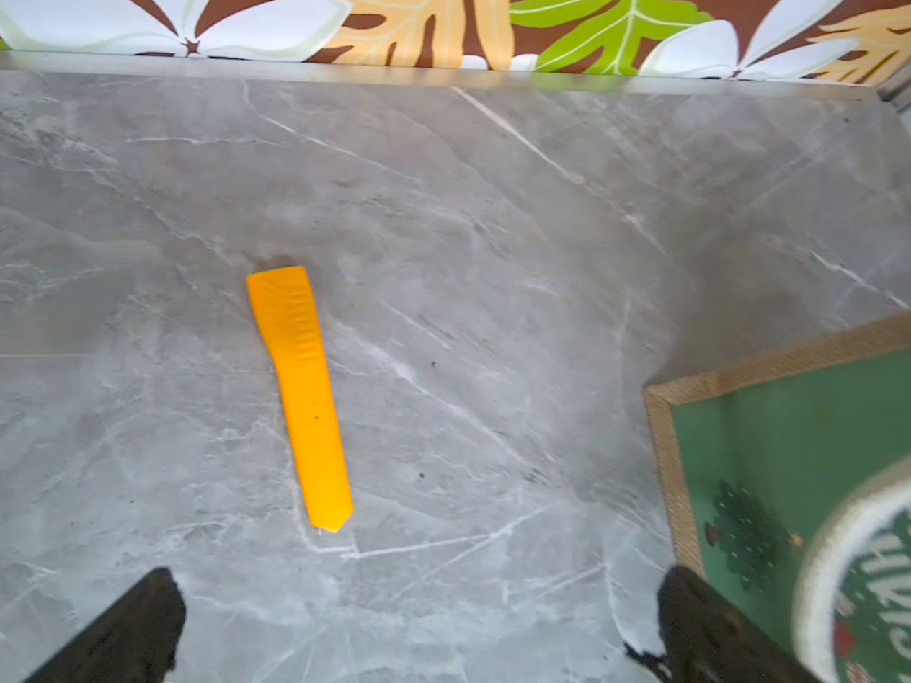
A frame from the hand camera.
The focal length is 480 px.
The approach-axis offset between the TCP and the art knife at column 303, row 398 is 15.5 cm.
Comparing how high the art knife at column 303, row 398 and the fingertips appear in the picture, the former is higher.
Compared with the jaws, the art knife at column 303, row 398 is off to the left.
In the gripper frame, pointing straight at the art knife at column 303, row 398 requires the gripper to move down.
